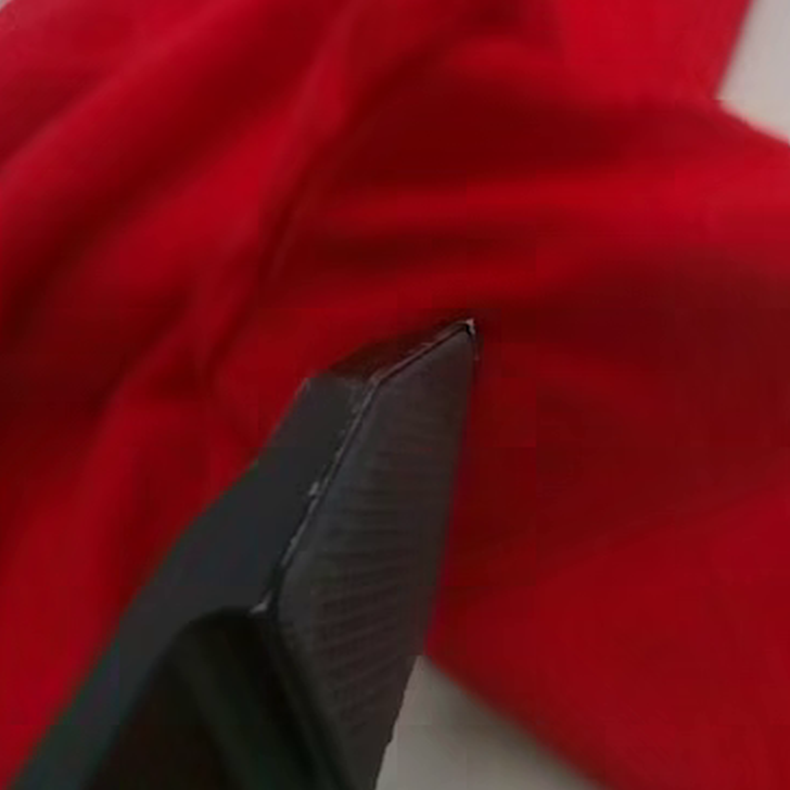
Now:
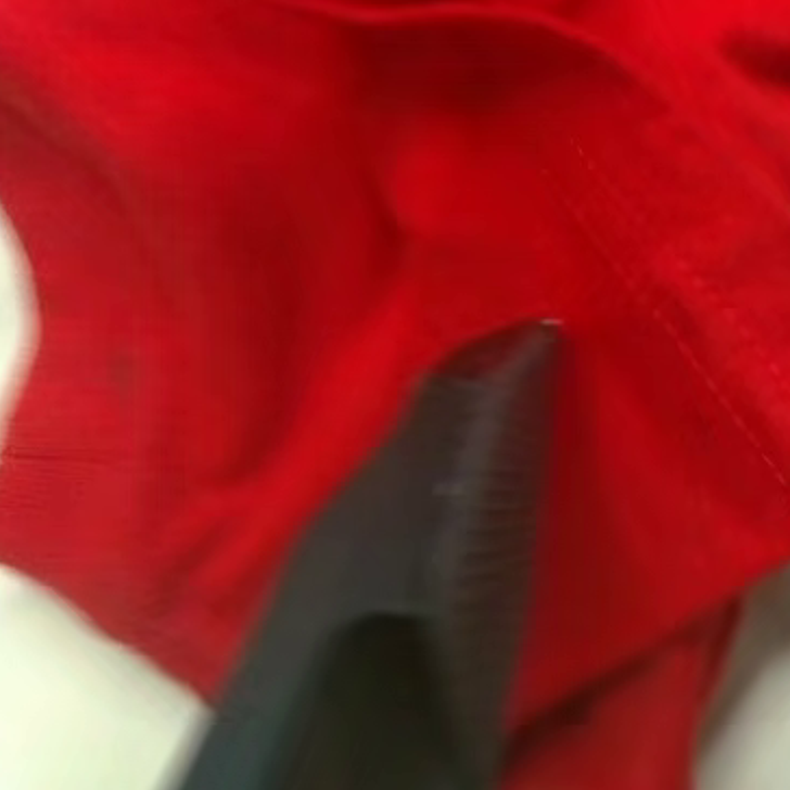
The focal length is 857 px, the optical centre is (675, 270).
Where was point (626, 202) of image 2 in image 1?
moved
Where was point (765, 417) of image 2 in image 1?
moved
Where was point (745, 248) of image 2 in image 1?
moved
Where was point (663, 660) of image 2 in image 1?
moved
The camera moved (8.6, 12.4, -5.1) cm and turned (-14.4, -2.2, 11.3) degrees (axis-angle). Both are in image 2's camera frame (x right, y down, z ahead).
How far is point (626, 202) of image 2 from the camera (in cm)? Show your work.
Match in image 1: it moved, so can't triangulate
Depth ≈ 9.6 cm
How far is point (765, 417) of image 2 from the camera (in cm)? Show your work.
Match in image 1: it moved, so can't triangulate
Depth ≈ 8.9 cm
